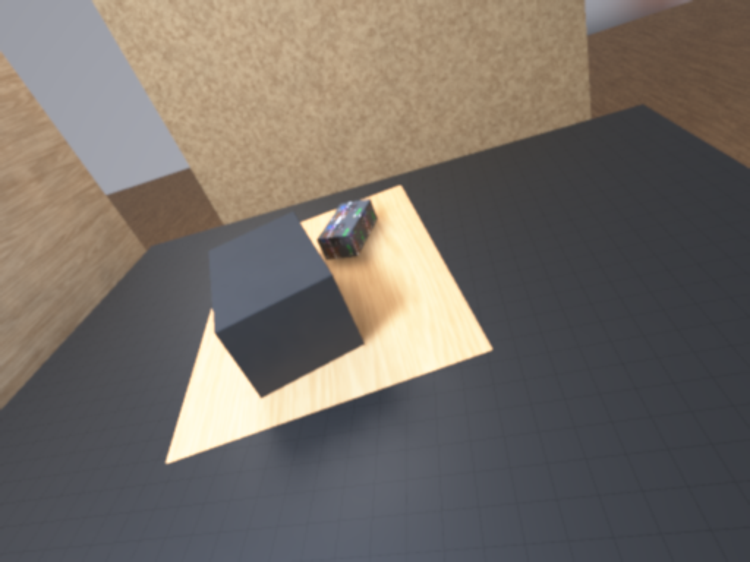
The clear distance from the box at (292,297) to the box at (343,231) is 1.9 cm.
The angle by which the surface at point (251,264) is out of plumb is 90 degrees.
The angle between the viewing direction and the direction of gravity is 57 degrees.
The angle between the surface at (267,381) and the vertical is 0 degrees.
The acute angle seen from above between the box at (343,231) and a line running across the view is 73 degrees.
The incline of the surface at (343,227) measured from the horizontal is 2 degrees.
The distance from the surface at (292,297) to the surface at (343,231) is 21.7 cm.
